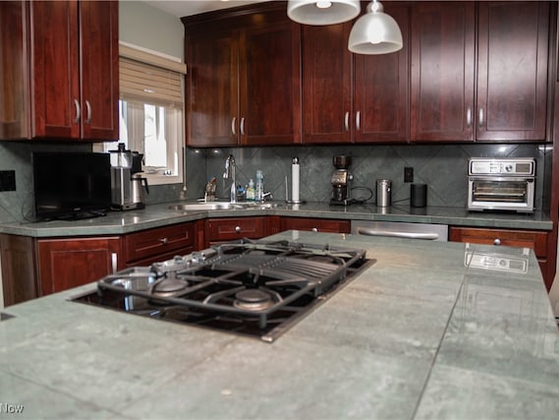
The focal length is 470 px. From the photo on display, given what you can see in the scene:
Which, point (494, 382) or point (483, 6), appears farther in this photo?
point (483, 6)

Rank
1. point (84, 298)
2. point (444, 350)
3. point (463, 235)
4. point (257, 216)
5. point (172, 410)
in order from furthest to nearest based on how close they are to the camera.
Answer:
point (257, 216)
point (463, 235)
point (84, 298)
point (444, 350)
point (172, 410)

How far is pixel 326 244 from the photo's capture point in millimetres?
1879

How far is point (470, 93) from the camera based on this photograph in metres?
3.21

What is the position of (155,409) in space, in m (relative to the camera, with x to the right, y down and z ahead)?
(-0.17, 0.27, 0.65)

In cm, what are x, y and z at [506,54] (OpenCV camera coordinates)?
(150, -103, 311)

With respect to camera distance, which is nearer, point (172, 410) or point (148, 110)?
point (172, 410)

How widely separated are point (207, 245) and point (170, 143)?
1.21 meters

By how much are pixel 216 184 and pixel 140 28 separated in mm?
1501

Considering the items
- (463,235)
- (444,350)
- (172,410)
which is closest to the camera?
(172,410)

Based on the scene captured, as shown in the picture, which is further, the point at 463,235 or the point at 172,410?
the point at 463,235

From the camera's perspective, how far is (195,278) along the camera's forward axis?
47.2 inches

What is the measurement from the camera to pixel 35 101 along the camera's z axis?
2555 millimetres

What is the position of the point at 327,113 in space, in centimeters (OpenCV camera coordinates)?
(37, -74, 362)

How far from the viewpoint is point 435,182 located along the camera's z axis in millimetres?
3675

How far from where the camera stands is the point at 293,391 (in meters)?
0.70

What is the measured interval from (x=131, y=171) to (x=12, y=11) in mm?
1226

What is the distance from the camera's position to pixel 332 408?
0.65 m

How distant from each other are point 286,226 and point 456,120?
142 centimetres

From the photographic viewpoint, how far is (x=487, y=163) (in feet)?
10.2

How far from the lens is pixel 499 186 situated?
3146mm

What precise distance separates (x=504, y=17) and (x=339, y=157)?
1.47 m

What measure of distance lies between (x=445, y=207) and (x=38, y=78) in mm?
2873
